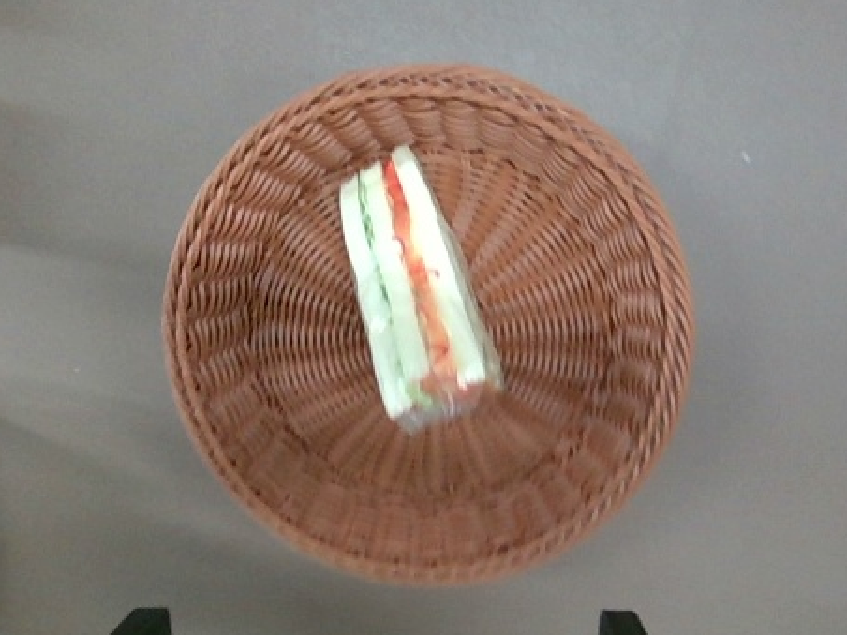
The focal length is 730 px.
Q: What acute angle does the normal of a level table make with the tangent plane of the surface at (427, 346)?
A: approximately 48°
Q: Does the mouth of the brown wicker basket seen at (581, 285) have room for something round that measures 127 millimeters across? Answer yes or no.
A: yes
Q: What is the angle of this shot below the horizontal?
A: approximately 79°
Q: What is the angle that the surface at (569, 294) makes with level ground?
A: approximately 8°
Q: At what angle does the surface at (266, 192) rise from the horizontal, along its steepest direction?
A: approximately 53°
